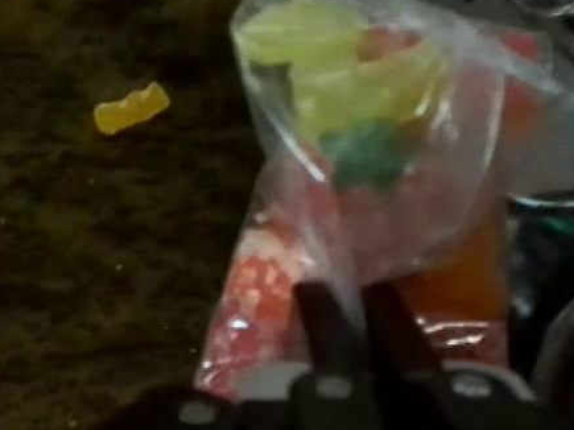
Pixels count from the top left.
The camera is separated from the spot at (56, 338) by 0.433 m.
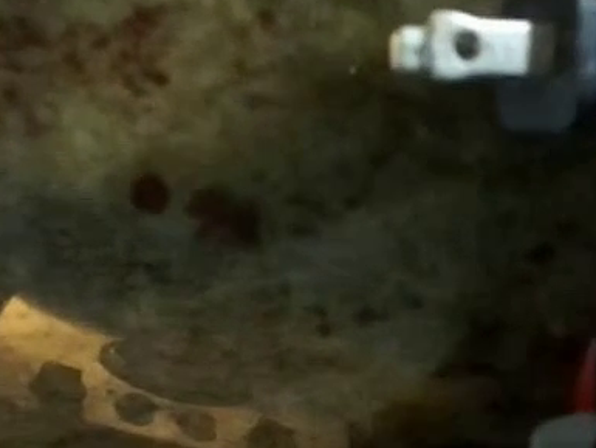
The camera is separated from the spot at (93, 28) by 0.162 m.
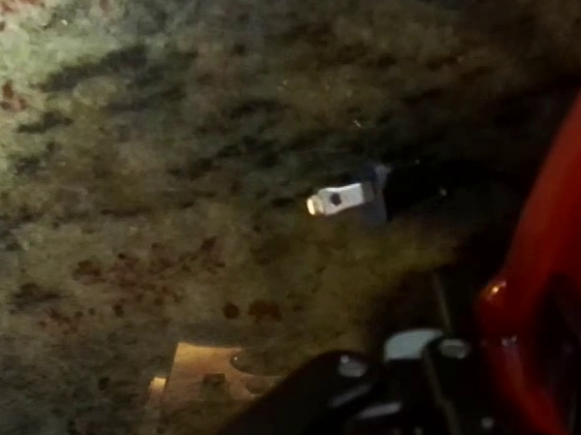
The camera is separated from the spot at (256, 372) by 0.251 m.
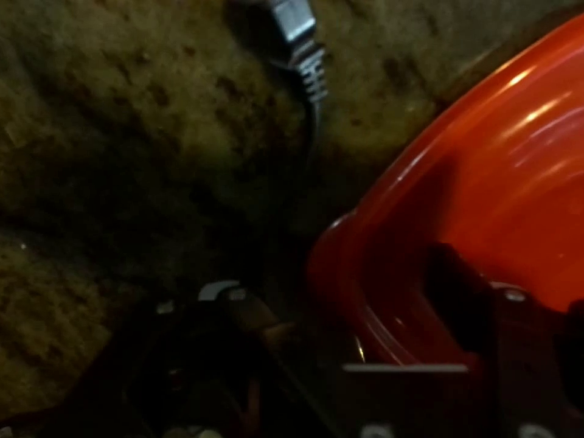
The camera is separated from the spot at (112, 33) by 0.133 m.
